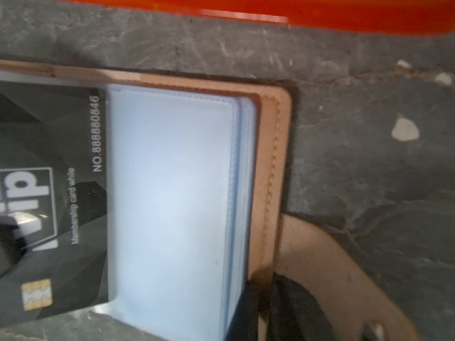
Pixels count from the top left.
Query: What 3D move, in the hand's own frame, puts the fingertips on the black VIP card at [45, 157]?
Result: 0.078 m to the left; 0.044 m up; 0.019 m forward
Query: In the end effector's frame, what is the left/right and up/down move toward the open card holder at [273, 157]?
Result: 0.004 m to the right; 0.047 m up
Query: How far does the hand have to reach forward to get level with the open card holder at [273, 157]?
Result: approx. 0.013 m
